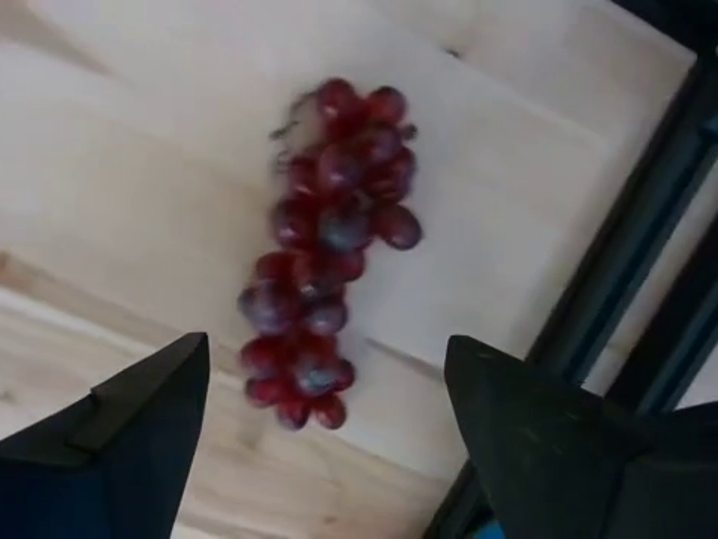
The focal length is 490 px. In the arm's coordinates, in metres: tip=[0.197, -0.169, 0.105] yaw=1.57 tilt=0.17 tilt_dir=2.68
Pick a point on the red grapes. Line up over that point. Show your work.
Red grapes: at (325, 246)
Going straight down, the gripper lands at: (308, 290)
Error right in the picture ≈ 0.006 m
Error up in the picture ≈ 0.016 m
Picture right, in the arm's axes = (cos(yaw), sin(yaw)) = (cos(1.57), sin(1.57)) = (0.001, 1.000)
Picture up, in the arm's axes = (-sin(yaw), cos(yaw)) = (-1.000, 0.001)
Move = error right × picture right + error up × picture up = 0.006 × (0.001, 1.000) + 0.016 × (-1.000, 0.001) = (-0.016, 0.006) m
Goal = tip + move = (0.197, -0.169) + (-0.016, 0.006) = (0.181, -0.163) m
Distance to move = √((-0.016)² + 0.006²) = 0.017 m
Lined up to begin with (within 0.02 m)? 0.017 < 0.02, so yes
